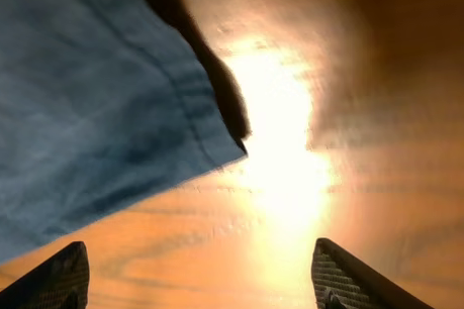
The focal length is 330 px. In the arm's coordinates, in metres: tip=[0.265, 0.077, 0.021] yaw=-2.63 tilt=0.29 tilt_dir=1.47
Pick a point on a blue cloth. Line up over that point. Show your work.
Blue cloth: pixel (50, 118)
Spot straight below the gripper: (215, 181)
Error right in the image: about -0.059 m
Error up in the image: about 0.023 m
Image right, in the arm's axes = (cos(yaw), sin(yaw)) = (cos(-2.63), sin(-2.63)) = (-0.872, -0.490)
Image up, in the arm's axes = (-sin(yaw), cos(yaw)) = (0.490, -0.872)
Move = error right * image right + error up * image up = -0.059 * (-0.872, -0.490) + 0.023 * (0.490, -0.872) = (0.063, 0.009) m
Goal = tip + move = (0.265, 0.077) + (0.063, 0.009) = (0.328, 0.086) m
Length of the move = sqrt(0.063^2 + 0.009^2) = 0.064 m
Lined up to begin with (within 0.02 m)? 0.064 >= 0.02, so no
